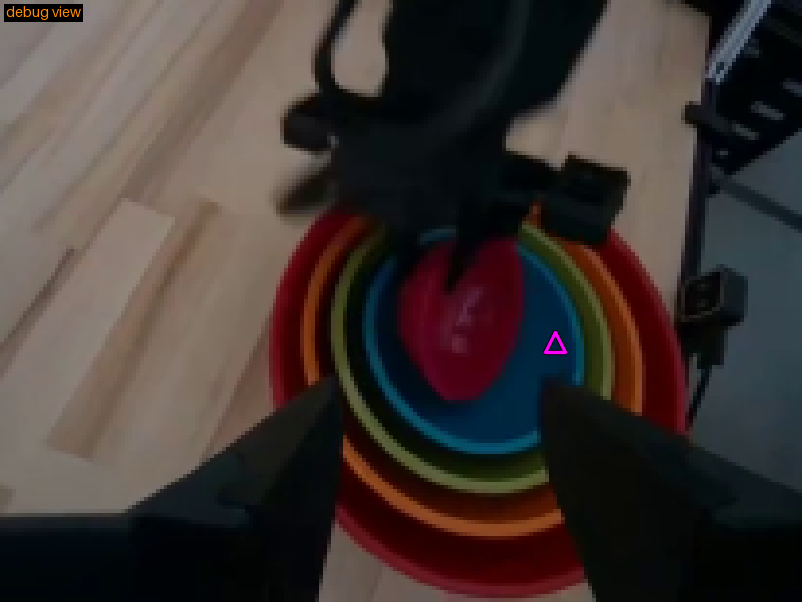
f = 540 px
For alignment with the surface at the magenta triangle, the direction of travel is right.
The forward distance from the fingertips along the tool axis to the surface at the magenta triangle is 10 inches.
